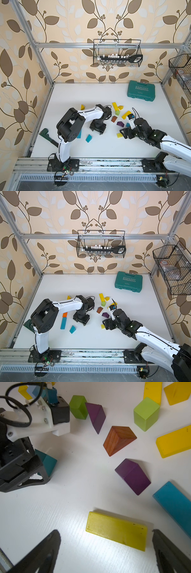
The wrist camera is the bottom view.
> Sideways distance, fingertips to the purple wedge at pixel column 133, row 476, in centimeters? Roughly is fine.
right 4 centimeters
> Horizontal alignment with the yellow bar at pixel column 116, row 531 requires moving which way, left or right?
right
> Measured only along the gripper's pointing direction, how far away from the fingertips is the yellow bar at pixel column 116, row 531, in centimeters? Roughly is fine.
4 centimeters
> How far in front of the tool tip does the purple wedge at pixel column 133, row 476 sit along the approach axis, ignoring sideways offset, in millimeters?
78 millimeters
